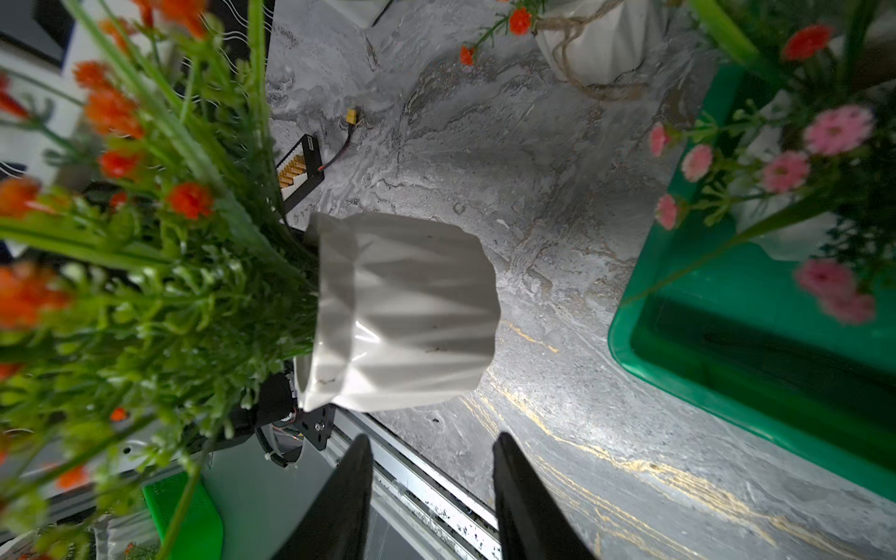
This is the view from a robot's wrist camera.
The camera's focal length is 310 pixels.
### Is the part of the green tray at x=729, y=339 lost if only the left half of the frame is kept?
yes

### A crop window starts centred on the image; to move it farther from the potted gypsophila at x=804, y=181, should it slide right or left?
left

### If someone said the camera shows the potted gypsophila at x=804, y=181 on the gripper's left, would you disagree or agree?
disagree

